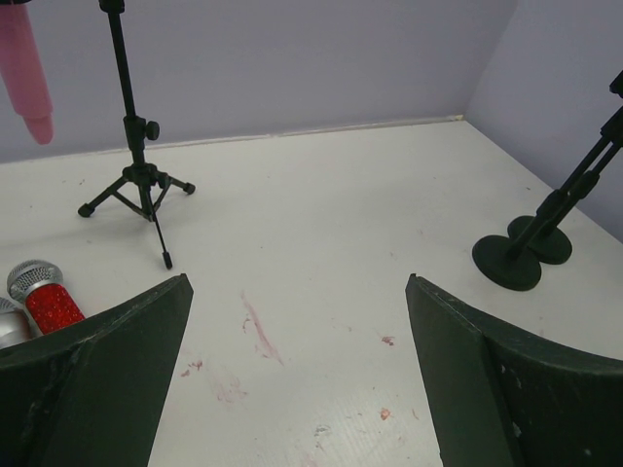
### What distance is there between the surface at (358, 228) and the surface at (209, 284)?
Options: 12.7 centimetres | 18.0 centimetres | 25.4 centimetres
25.4 centimetres

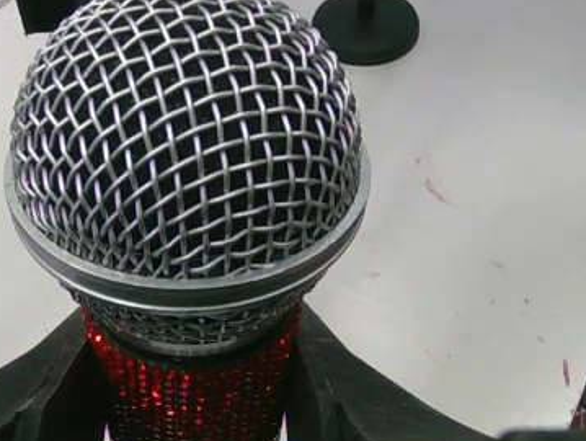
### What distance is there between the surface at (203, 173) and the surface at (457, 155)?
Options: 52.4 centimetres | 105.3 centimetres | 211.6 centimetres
52.4 centimetres

